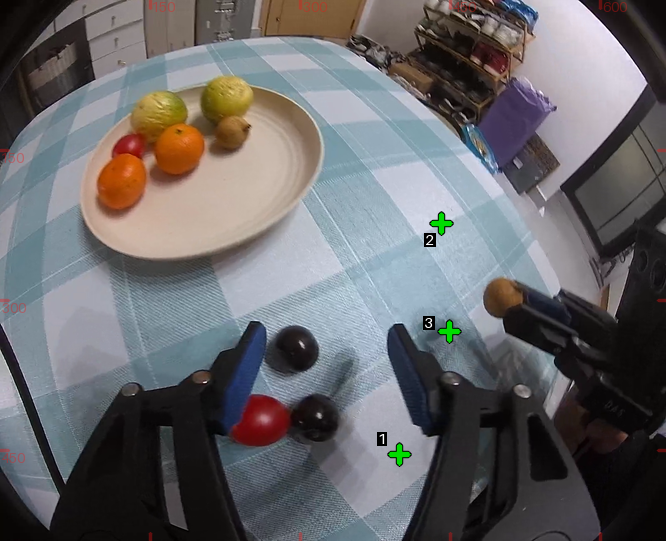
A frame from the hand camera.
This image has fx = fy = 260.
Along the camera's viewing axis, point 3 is 20 cm out.
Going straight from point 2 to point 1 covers 23 cm.
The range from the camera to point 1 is 14 cm.
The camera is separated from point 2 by 25 cm.
